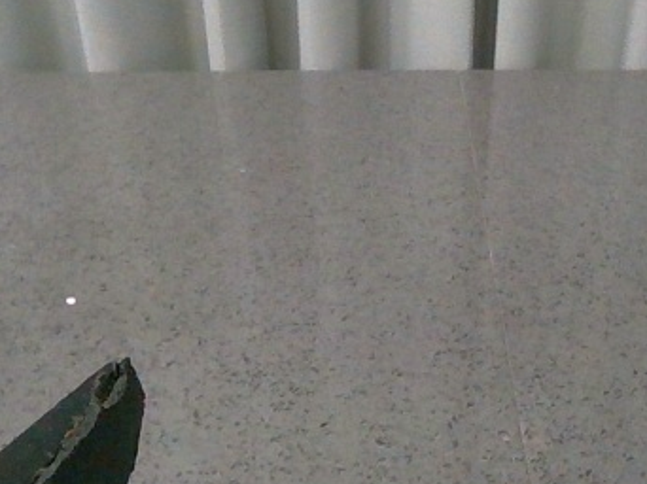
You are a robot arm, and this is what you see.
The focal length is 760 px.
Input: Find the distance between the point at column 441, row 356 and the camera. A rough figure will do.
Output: Depth: 14 in.
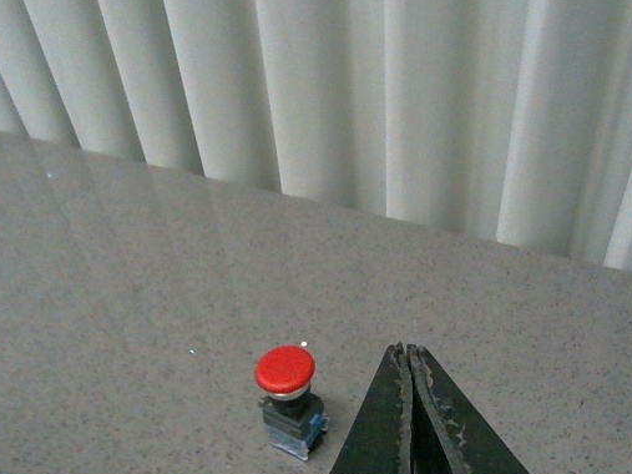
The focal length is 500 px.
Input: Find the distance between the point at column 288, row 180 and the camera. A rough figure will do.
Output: Depth: 27 in.
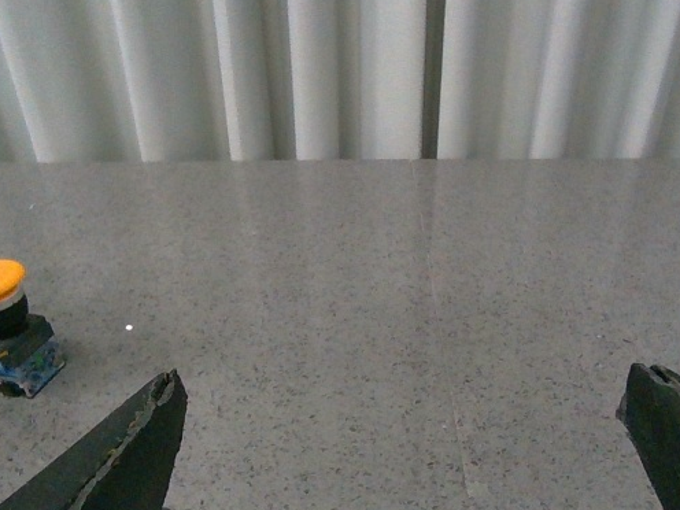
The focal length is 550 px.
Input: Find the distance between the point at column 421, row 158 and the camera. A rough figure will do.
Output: Depth: 28 in.
